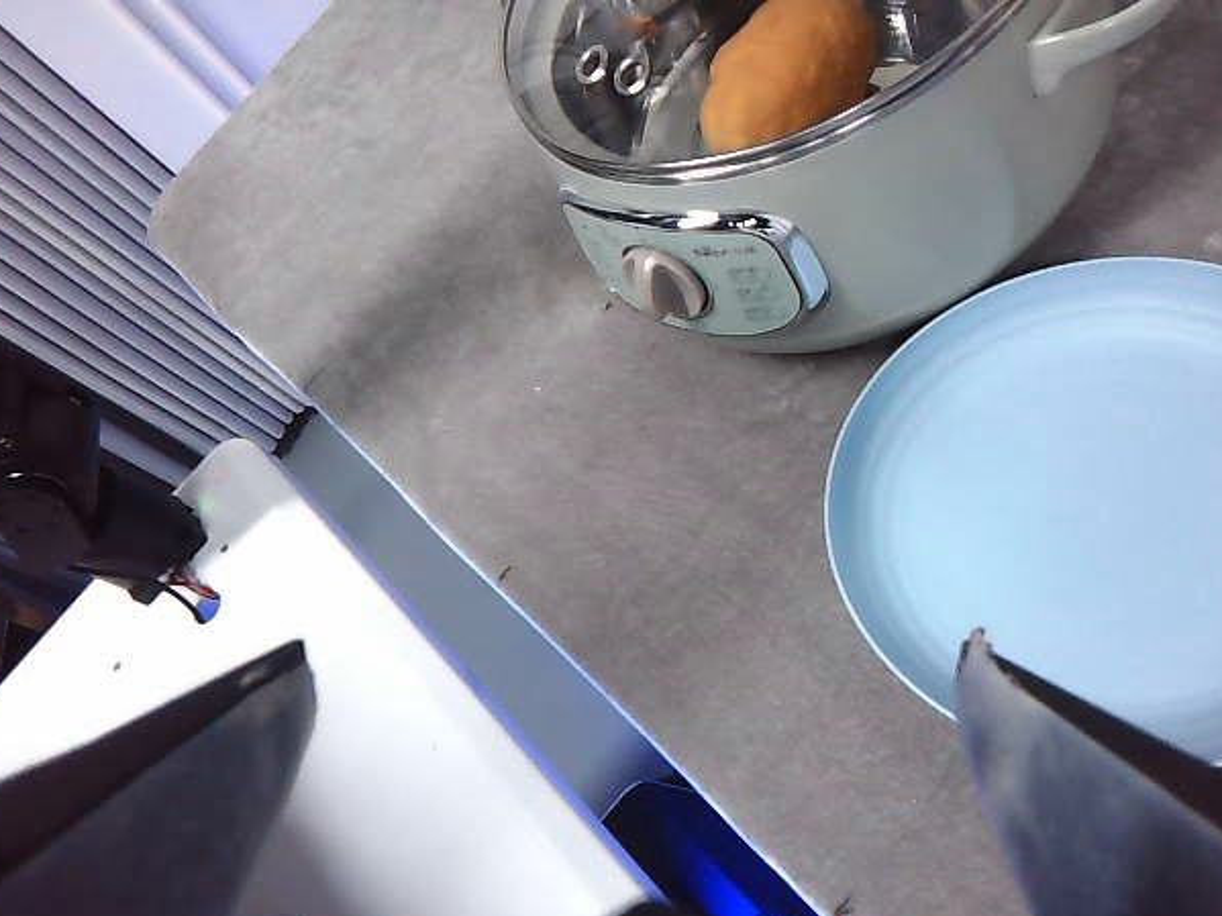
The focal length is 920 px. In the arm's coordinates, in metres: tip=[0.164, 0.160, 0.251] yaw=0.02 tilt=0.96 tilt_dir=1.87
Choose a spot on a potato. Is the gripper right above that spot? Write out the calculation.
Potato: pixel (784, 70)
Where the gripper would land: (886, 887)
Offset right in the image ≈ 0.015 m (as if seen from straight overhead; perspective puts the point's pixel left of the landing spot)
Offset up in the image ≈ 0.296 m
Image right, in the arm's axes = (cos(yaw), sin(yaw)) = (cos(0.02), sin(0.02)) = (1.000, 0.020)
Image up, in the arm's axes = (-sin(yaw), cos(yaw)) = (-0.020, 1.000)
Move = offset right * image right + offset up * image up = 0.015 * (1.000, 0.020) + 0.296 * (-0.020, 1.000) = (0.009, 0.296) m
Goal = tip + move = (0.164, 0.160) + (0.009, 0.296) = (0.173, 0.456) m
Distance to move = sqrt(0.009^2 + 0.296^2) = 0.296 m
Lined up (within 0.02 m)? 0.296 >= 0.02, so no
